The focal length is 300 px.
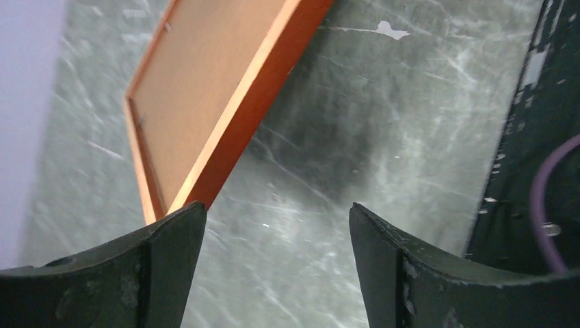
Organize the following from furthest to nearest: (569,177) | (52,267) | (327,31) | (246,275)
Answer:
(246,275) → (327,31) → (569,177) → (52,267)

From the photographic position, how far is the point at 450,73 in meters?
0.279

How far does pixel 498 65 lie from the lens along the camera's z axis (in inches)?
10.39

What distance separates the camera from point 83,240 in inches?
18.94

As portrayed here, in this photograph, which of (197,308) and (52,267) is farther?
(197,308)

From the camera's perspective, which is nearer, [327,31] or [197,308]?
[327,31]

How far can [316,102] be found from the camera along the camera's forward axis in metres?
0.330

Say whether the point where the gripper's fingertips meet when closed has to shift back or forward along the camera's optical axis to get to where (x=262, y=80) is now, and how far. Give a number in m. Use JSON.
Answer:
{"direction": "forward", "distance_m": 0.028}

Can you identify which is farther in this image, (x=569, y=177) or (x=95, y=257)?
(x=569, y=177)

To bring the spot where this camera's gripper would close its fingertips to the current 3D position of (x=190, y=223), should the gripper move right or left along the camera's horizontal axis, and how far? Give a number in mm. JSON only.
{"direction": "left", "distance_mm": 35}

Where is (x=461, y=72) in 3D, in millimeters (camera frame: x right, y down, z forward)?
(162, -88, 275)

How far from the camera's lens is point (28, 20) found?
49.6cm

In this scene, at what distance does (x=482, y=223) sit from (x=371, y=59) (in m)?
0.191

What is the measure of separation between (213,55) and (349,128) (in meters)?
0.155

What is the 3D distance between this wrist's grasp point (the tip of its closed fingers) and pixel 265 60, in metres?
0.081

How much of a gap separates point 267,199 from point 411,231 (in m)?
0.162

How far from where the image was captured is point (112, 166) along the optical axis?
17.98 inches

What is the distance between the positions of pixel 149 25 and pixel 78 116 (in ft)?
0.660

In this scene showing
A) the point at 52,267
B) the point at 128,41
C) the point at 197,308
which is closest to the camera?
the point at 52,267

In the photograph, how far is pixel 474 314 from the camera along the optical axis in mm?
54

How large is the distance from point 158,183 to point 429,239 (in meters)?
0.259

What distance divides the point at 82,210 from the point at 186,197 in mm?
399

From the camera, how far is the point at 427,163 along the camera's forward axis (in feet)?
0.939

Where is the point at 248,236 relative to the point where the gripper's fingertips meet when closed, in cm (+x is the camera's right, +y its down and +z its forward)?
(-4.4, 6.8, 21.2)

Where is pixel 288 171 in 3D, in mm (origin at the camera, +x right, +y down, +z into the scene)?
(0, 6, 342)

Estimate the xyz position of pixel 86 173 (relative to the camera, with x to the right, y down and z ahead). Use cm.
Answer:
(-33.4, 1.2, 48.1)

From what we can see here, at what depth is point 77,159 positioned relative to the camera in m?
0.490
